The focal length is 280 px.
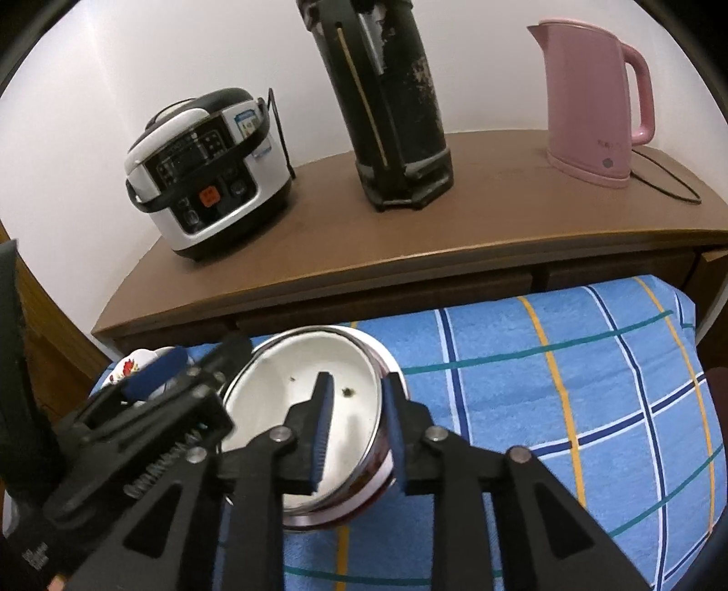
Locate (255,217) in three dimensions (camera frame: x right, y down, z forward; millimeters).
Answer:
(-123, -115, 312)

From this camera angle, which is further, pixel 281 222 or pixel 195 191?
pixel 281 222

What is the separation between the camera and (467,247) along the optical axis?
212 millimetres

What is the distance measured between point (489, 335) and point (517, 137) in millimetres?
441

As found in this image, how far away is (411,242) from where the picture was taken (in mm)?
234

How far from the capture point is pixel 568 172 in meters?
0.25

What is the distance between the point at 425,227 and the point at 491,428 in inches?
7.11

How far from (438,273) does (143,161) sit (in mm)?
339

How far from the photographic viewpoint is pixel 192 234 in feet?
0.94

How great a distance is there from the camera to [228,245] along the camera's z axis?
344 millimetres

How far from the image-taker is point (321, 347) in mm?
161

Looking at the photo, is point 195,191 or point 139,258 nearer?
point 195,191

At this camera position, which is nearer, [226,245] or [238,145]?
[238,145]

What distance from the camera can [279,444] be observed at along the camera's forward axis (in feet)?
0.24

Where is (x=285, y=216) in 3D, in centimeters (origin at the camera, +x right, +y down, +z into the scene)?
(-9.4, -12.8, 35.2)

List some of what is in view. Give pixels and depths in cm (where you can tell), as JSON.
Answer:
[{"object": "tall black thermos", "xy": [387, 105], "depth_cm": 19.3}, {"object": "white enamel bowl", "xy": [282, 387], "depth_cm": 16.6}, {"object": "rice cooker", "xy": [209, 173], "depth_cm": 24.9}, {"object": "pink kettle", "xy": [596, 100]}, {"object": "red-walled bowl", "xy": [364, 498], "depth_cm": 10.4}, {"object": "cloth", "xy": [546, 387], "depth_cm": 15.8}]

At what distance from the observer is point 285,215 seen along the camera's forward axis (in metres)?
0.35

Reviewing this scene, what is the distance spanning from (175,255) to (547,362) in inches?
21.03
